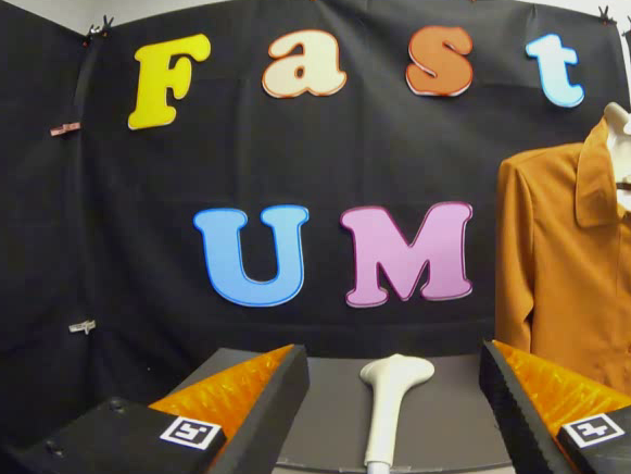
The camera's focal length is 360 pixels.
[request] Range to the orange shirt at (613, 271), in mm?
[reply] 356
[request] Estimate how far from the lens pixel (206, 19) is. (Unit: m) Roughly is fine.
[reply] 0.86
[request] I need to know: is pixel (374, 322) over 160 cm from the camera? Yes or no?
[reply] no
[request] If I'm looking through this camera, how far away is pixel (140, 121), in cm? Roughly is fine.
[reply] 90
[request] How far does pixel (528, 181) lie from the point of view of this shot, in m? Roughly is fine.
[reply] 0.39
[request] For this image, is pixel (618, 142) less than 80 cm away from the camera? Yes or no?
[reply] yes
